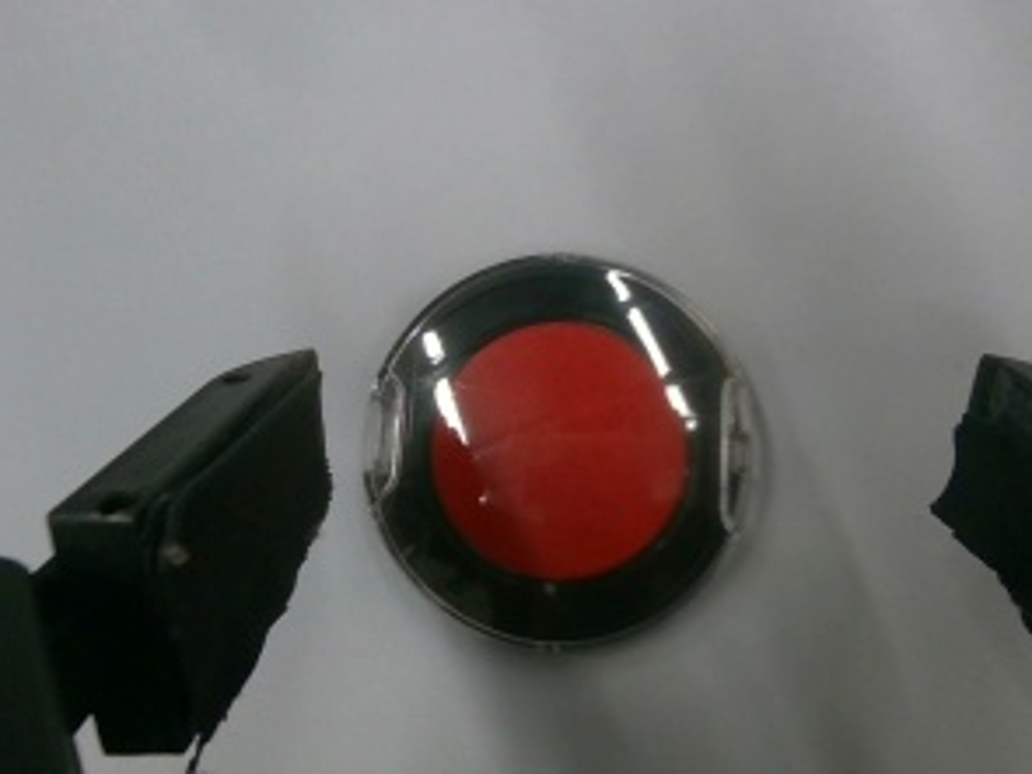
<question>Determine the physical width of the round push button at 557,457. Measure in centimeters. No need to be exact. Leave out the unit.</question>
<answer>6</answer>
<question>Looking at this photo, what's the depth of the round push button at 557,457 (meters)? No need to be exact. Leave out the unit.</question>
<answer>0.12</answer>
